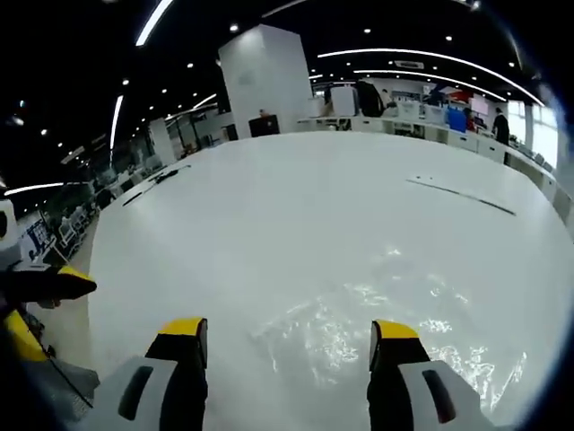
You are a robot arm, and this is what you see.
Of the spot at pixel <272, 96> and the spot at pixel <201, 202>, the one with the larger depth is the spot at pixel <272, 96>.
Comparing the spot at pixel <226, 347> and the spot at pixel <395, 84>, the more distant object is the spot at pixel <395, 84>.
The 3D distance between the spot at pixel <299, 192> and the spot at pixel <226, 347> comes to 28.1 cm.
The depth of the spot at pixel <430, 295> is 13.1 cm.
